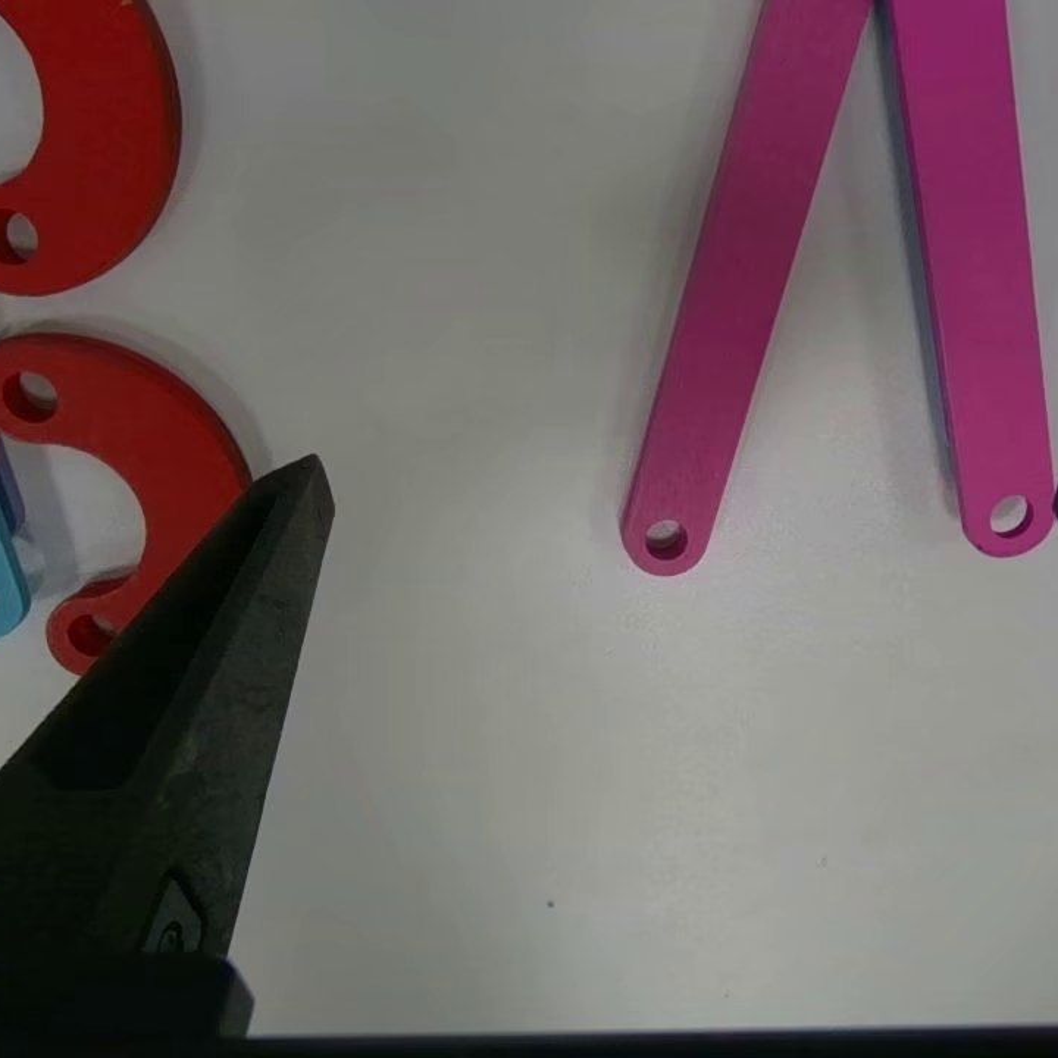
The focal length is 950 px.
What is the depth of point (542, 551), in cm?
20.6
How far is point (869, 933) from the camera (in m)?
0.253
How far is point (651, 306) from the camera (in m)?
0.190
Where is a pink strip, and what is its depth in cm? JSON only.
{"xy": [995, 423], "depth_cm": 19.6}
